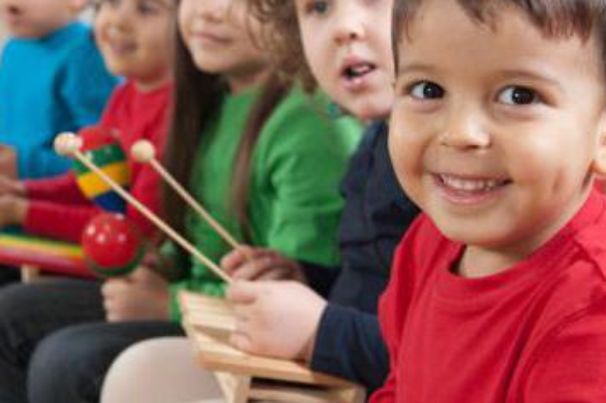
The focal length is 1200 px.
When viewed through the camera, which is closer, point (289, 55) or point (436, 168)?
point (436, 168)

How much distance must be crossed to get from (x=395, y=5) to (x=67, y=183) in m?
1.00

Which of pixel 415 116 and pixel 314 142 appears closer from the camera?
pixel 415 116

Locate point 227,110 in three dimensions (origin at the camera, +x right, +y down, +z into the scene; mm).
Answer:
(-90, -109, 1430)

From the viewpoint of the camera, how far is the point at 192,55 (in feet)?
4.72

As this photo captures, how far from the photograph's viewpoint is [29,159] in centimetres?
188

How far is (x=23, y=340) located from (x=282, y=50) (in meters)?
0.49

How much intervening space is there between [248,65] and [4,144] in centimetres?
65

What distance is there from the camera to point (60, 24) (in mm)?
1924

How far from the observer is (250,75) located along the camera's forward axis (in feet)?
4.72

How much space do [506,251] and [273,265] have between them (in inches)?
17.0

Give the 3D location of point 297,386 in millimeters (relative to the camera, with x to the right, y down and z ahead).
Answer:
(-4, 156, 1010)

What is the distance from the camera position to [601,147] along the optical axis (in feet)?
2.37

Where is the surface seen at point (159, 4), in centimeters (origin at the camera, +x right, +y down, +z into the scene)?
(-19, -27, 160)

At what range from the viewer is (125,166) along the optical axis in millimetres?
1445

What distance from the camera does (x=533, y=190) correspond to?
70 cm

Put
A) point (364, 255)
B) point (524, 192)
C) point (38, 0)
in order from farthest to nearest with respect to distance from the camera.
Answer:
point (38, 0) > point (364, 255) > point (524, 192)

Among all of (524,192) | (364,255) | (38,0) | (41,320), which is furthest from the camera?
(38,0)

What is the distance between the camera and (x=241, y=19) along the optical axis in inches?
53.7

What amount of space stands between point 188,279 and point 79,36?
0.63 meters

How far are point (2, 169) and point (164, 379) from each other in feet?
2.46

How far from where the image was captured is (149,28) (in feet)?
5.21
